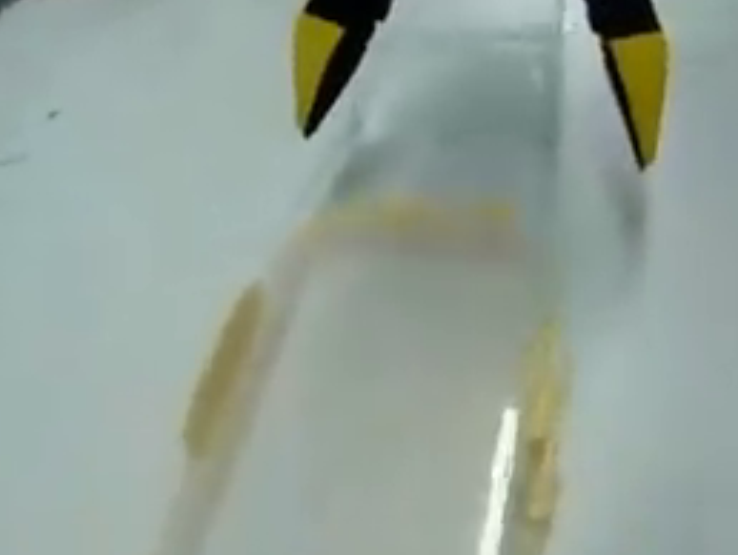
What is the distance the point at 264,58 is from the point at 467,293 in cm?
27.7

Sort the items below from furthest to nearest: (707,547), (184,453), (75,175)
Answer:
(75,175) > (184,453) > (707,547)

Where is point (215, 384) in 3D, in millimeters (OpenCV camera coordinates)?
(-57, 39, 218)

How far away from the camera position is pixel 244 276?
0.257 m

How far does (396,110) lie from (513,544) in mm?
244

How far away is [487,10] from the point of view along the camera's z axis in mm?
423

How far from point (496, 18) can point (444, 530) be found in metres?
0.369

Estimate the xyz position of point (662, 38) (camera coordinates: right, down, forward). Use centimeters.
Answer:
(10.6, -9.2, 19.3)

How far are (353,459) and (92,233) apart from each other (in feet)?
0.673

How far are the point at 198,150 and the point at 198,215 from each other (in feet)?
0.215

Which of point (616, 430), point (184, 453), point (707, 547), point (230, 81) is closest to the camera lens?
point (707, 547)

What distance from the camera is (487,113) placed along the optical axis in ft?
1.041

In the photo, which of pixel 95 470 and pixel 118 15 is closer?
pixel 95 470

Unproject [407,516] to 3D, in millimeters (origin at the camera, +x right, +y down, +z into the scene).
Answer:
(12, 71, 171)

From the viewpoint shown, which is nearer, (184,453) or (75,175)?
(184,453)

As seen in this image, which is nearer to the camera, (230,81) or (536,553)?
(536,553)

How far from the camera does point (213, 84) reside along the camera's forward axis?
1.329 feet

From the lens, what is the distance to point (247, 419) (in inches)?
8.07

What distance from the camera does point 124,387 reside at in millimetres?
226

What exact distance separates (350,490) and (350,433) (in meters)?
0.021

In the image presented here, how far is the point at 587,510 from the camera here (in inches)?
6.37

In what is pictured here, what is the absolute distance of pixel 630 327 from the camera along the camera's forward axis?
20.6 centimetres

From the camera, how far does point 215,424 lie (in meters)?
0.205
